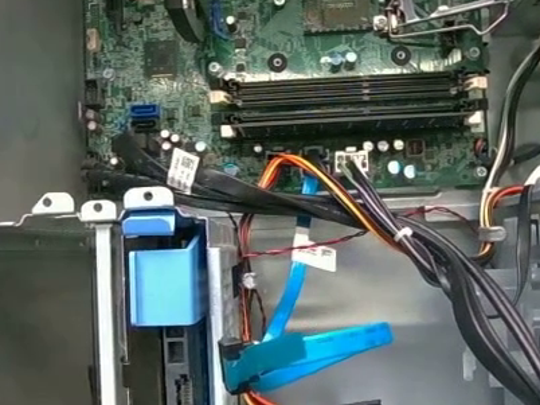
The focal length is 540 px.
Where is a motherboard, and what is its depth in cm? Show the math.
Pixel: (245, 43)
Opposite edges: (86, 47), (484, 47)
Span in the image = 484 - 86 = 398 px
Actual span ≈ 24.2 cm
Depth = focal length × actual span / span in the image = 540 × 24.2 / 398 = 32.8 cm
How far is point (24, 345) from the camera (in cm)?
24.7
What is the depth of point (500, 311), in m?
0.232
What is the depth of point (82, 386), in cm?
31.0
